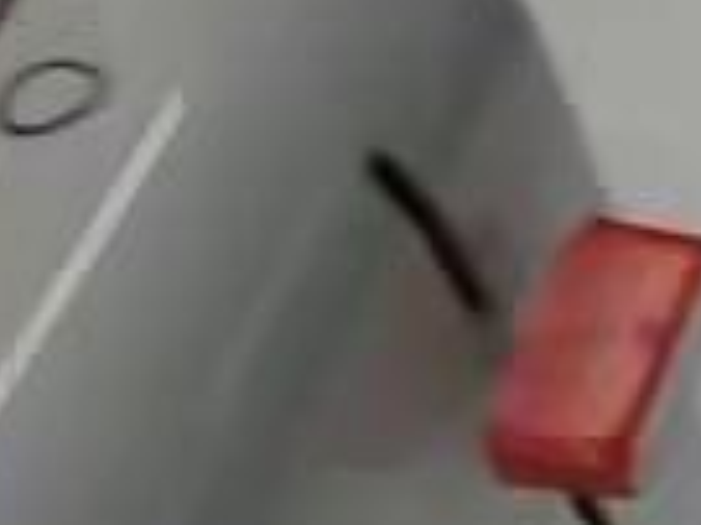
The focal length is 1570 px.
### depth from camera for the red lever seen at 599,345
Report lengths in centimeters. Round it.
19

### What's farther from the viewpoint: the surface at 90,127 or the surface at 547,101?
surface at 547,101

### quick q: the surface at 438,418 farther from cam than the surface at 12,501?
Yes.

